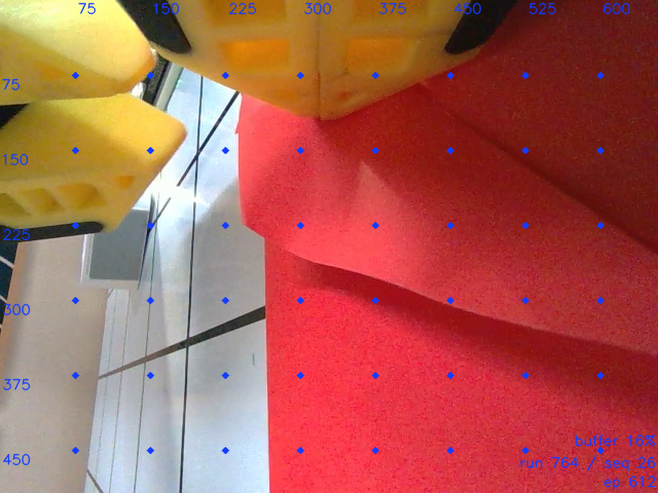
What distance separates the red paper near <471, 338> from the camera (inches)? Roughly 2.4 inches.
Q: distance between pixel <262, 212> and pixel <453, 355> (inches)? Roughly 2.9 inches.
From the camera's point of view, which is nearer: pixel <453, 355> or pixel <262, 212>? Pixel <453, 355>.
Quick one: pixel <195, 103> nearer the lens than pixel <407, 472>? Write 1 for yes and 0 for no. 0
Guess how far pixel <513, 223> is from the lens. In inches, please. Roughly 2.3 inches.
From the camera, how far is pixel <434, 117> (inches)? Roughly 2.8 inches.
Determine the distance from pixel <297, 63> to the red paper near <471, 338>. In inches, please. Roughly 2.1 inches.
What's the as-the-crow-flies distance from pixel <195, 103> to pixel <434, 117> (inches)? Roughly 8.2 inches.
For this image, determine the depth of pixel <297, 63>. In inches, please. Roughly 2.7 inches.
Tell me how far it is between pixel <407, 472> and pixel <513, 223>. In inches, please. Roughly 1.8 inches.
